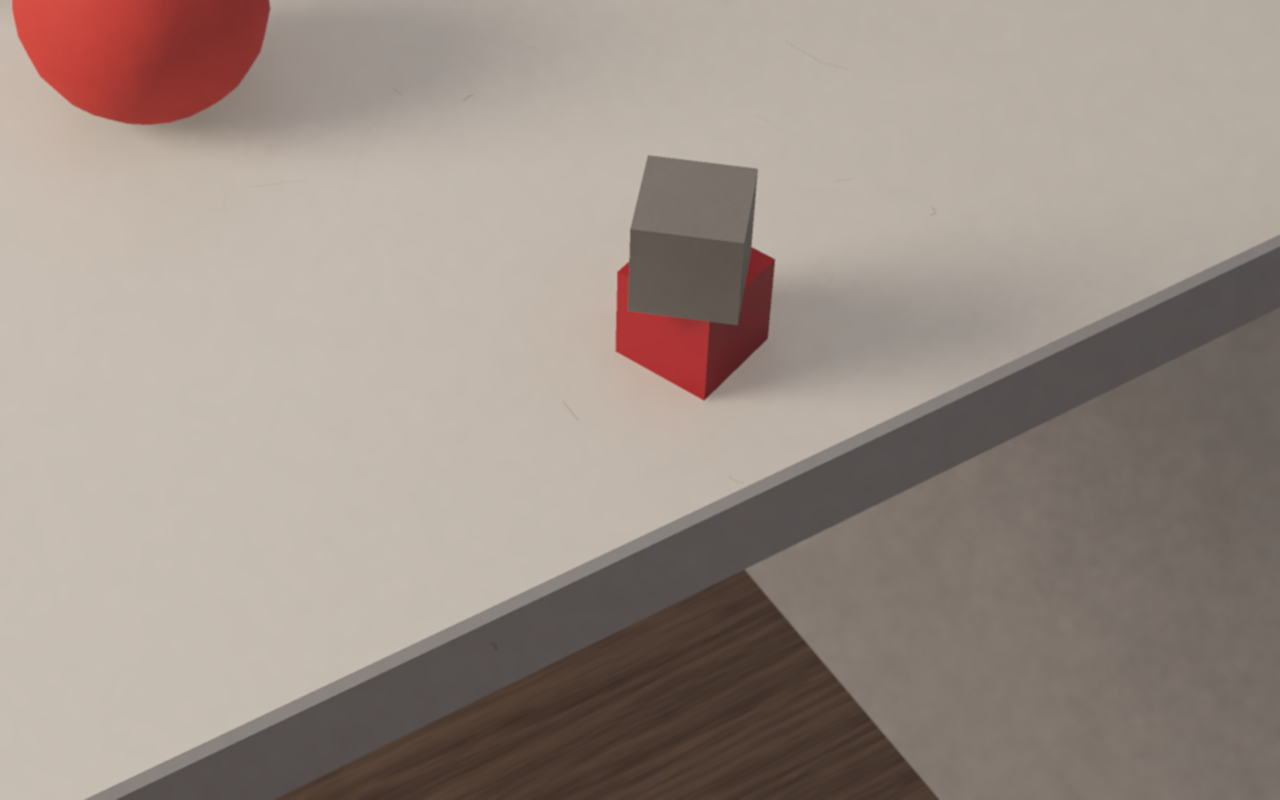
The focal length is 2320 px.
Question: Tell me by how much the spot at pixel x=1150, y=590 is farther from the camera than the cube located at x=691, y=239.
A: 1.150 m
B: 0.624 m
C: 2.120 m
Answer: B

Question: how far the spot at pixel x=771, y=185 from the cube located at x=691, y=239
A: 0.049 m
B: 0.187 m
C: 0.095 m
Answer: C

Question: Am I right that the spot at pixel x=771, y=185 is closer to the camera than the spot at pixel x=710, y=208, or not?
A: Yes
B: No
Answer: B

